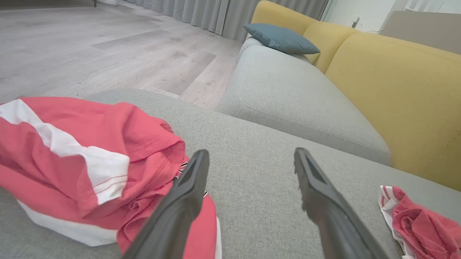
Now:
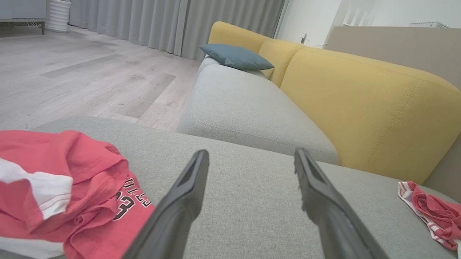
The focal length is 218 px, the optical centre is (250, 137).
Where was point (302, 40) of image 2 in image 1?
[354, 24]
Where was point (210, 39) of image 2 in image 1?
[254, 18]
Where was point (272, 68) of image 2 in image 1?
[318, 52]
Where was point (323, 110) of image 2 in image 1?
[376, 104]
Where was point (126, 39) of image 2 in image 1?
[171, 15]
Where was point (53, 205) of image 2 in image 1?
[108, 188]
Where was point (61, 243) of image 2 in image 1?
[114, 231]
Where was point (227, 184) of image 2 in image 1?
[282, 179]
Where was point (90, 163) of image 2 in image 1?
[145, 141]
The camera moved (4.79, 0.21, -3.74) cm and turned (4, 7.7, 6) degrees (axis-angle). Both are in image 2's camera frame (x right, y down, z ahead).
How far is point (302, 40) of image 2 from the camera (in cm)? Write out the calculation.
Same point in image 1: (354, 24)
Lens distortion: small
Without the rotation = (354, 24) rotated by (-4, -7.7, -6) degrees = (307, 40)
Parallax in x = 307 - 302 = 5 px, too small to triangulate
Depth by eye ≈ 229.5 cm
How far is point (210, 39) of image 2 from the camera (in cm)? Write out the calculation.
Same point in image 1: (254, 18)
Lens distortion: small
Without the rotation = (254, 18) rotated by (-4, -7.7, -6) degrees = (214, 38)
Parallax in x = 214 - 210 = 4 px, too small to triangulate
Depth by eye ≈ 276.1 cm
